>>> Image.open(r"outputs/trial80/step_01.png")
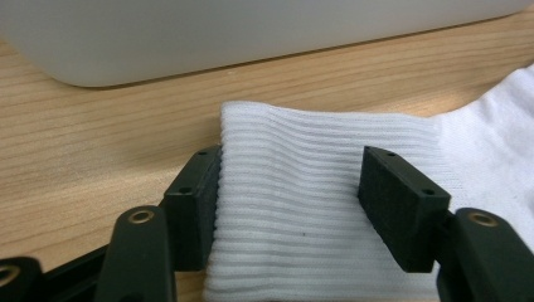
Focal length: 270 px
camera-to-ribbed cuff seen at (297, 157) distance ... 5.5in
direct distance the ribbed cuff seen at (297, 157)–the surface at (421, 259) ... 2.9in
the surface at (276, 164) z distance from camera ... 4.8in
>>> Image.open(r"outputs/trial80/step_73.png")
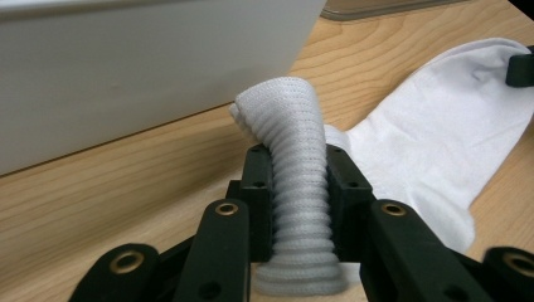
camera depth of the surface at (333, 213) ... 3.3in
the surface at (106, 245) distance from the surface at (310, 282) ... 4.9in
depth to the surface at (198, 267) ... 2.1in
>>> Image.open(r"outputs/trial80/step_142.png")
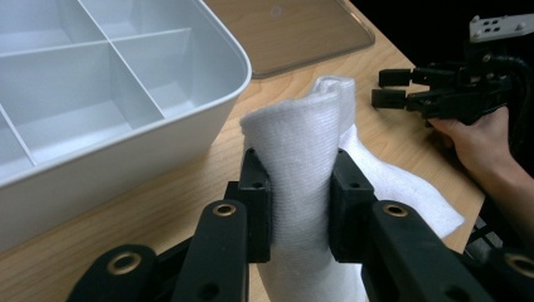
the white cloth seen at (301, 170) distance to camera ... 3.3in
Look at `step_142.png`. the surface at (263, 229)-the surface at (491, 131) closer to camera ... The surface at (263, 229)
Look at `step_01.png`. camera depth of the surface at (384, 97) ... 7.4in
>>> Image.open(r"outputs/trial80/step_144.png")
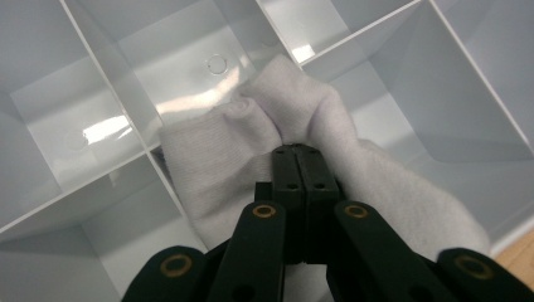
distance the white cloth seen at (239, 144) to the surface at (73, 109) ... 7.2in
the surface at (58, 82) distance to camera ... 9.0in
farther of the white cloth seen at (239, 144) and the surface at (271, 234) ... The white cloth seen at (239, 144)
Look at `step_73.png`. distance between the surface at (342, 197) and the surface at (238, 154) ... 5.4in
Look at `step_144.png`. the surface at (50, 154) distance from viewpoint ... 8.7in
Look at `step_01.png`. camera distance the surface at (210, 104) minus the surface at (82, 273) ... 3.9in
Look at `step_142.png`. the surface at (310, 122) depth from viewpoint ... 3.3in
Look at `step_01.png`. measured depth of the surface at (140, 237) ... 2.5in
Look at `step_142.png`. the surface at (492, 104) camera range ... 14.3in
